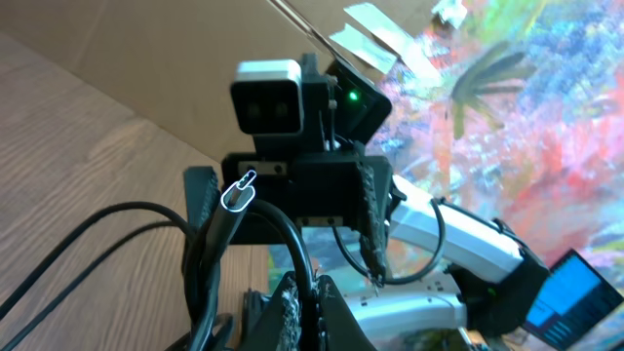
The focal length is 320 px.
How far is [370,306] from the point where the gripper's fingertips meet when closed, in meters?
0.37

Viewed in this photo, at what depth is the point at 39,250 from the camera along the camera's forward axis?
424 mm

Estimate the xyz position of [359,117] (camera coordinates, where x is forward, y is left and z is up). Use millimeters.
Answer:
(290, -42, 54)

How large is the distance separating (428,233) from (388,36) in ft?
2.04

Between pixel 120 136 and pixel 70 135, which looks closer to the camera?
pixel 70 135

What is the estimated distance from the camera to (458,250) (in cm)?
36.4

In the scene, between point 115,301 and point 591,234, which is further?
point 591,234

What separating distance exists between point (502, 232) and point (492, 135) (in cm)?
75.1

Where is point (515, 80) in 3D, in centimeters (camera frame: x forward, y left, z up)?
(92.5, -59.6, 28.2)

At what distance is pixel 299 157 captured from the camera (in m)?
0.23

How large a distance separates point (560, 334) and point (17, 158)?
1.89 meters

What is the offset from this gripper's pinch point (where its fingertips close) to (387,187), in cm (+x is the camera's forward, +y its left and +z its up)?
(10.4, -4.8, 2.6)

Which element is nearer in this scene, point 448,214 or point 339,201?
point 339,201

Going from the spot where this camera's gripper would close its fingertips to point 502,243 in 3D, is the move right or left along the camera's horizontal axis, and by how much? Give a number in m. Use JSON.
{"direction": "right", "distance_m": 0.223}

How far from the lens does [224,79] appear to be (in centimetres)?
79.9

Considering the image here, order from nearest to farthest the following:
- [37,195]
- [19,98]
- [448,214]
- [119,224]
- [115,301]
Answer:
[448,214]
[115,301]
[37,195]
[119,224]
[19,98]

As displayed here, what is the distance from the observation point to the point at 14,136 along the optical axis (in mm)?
523

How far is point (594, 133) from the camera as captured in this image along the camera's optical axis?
105.5 centimetres

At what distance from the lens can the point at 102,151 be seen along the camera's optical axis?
0.63 meters

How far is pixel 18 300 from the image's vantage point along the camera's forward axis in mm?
370

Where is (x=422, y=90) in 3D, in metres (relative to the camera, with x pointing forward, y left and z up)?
(0.904, -0.314, 0.246)

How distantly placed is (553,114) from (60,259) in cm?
129.0

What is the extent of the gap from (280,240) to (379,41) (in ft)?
2.34

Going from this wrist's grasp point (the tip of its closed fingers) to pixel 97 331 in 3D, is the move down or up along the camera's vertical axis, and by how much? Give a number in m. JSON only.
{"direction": "down", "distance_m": 0.165}

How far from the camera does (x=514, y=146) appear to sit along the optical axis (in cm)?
104.5

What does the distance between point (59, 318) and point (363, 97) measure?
1.450ft

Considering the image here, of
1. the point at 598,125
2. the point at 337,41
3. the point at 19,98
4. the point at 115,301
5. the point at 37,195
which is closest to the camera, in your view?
the point at 115,301
